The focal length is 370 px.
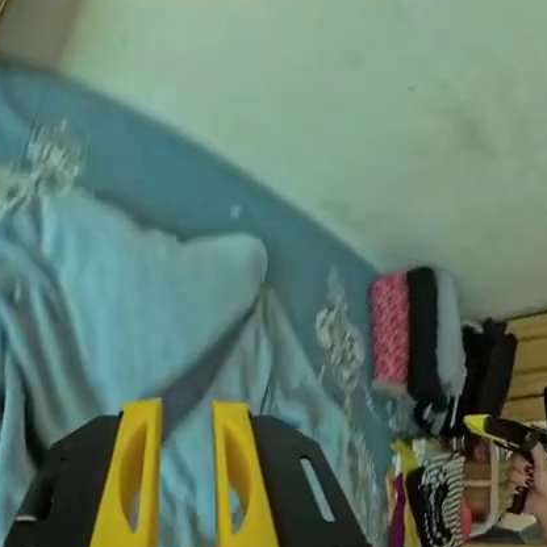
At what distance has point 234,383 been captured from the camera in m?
0.757

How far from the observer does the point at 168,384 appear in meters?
0.633

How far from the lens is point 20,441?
0.397 meters

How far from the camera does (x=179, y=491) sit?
554mm
